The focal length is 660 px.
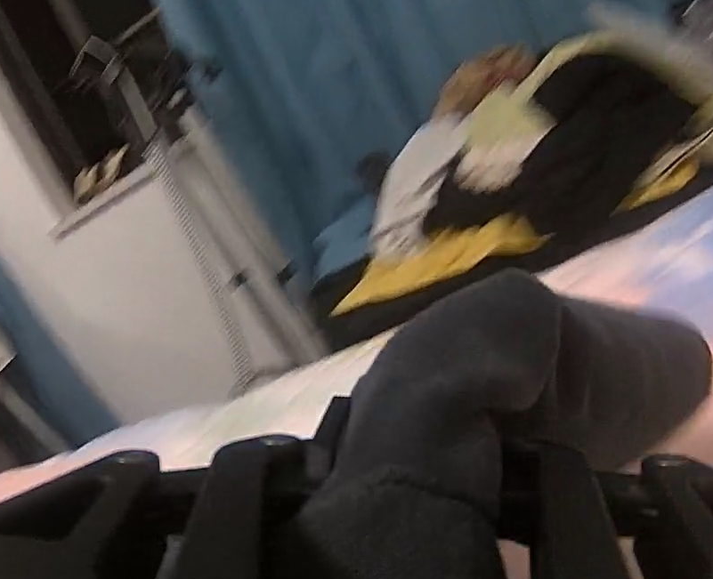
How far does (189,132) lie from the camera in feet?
4.191

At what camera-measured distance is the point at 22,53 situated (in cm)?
173.5

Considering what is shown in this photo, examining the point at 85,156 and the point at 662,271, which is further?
the point at 85,156

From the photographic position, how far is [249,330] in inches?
72.34

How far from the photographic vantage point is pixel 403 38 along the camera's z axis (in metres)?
1.408

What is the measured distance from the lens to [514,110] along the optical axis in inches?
42.83

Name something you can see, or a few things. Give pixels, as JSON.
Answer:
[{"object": "dark grey garment", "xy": [506, 365]}]

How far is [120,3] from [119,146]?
1.384ft

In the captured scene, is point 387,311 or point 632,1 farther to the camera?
point 632,1

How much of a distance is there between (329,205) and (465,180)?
0.530 m

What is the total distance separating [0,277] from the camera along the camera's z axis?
1.893 m

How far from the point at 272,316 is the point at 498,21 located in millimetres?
847

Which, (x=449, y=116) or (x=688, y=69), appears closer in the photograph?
(x=688, y=69)

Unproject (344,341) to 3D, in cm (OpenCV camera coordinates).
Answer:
(-2.2, 9.0, 114.6)

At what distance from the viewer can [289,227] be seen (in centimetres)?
146.2

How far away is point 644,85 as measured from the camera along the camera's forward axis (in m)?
0.991

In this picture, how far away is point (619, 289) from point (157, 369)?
1.725 metres

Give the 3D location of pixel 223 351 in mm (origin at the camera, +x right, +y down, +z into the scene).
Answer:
(-388, 183, 1910)
